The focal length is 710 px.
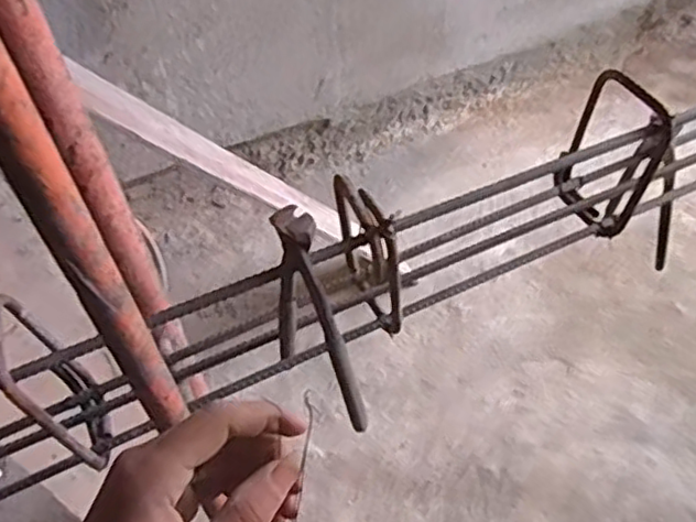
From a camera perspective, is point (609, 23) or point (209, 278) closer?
point (209, 278)

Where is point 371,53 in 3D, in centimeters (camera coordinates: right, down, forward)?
(7.1, -61.9, 212.9)

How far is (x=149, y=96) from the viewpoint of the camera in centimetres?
185.6

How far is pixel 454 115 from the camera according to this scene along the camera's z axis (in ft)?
8.164

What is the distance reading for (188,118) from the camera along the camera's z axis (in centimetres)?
194.5

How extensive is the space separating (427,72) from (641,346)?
3.488 feet

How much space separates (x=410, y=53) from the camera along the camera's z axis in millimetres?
2195

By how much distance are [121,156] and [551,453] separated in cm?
132.9

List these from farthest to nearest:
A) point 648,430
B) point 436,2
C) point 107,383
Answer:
1. point 436,2
2. point 648,430
3. point 107,383

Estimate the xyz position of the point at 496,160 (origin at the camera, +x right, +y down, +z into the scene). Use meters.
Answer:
(0.502, -0.342, 2.411)

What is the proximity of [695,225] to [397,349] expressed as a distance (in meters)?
0.977

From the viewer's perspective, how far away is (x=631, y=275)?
1989mm

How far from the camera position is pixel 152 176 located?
80.55 inches

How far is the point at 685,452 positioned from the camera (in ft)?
5.314

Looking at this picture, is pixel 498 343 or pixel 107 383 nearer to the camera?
pixel 107 383

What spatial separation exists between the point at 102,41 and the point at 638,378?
60.54 inches

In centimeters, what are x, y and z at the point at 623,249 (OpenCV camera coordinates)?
(78.8, -3.3, 202.5)

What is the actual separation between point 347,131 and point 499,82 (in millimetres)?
605

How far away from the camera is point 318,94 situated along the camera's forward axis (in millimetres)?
2118

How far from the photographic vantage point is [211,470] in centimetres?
35.1

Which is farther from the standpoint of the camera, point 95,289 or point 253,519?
point 95,289

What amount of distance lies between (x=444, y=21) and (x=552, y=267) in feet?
2.679

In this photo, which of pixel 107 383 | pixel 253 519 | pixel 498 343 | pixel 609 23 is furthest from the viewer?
pixel 609 23
